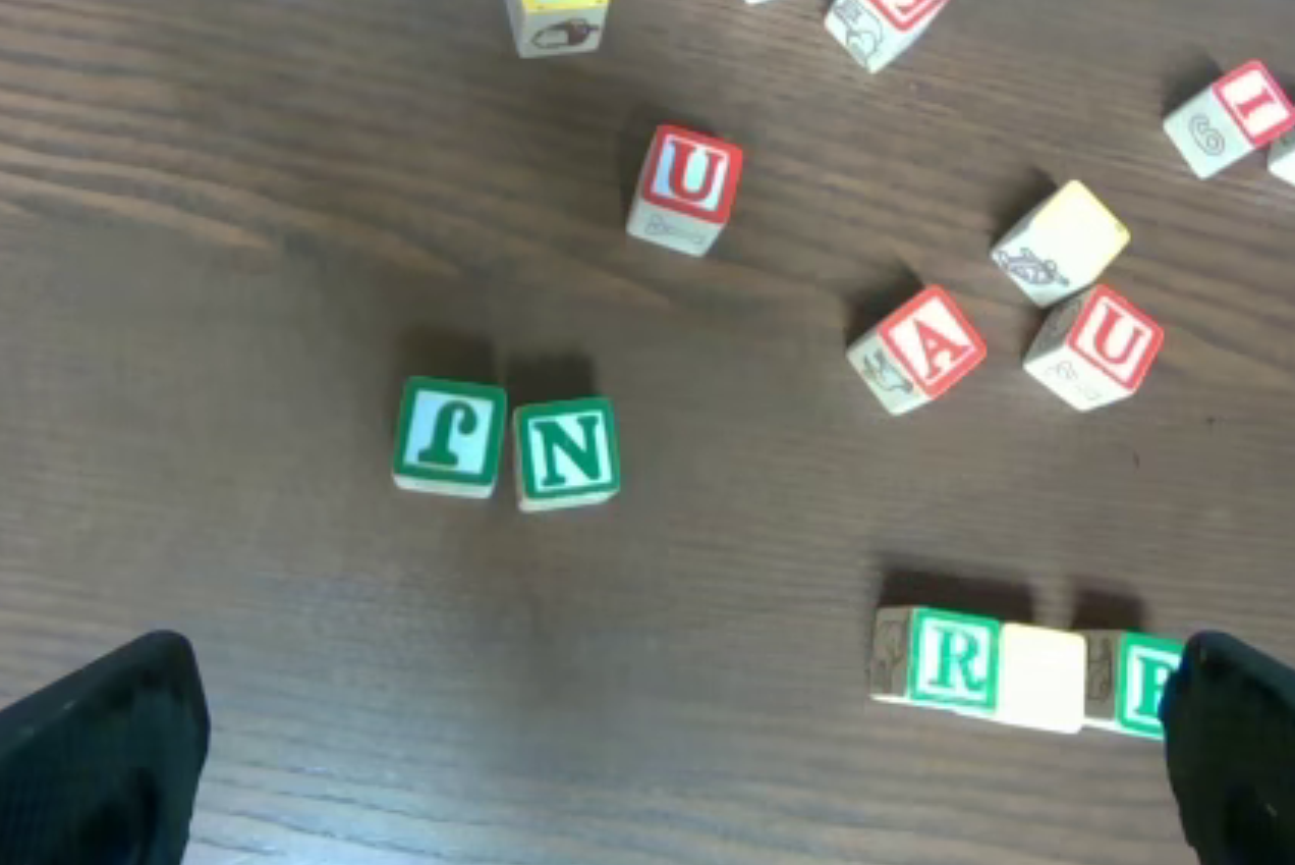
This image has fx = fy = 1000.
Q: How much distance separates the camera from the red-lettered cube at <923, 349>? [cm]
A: 33.2
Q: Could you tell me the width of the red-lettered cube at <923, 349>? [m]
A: 0.040
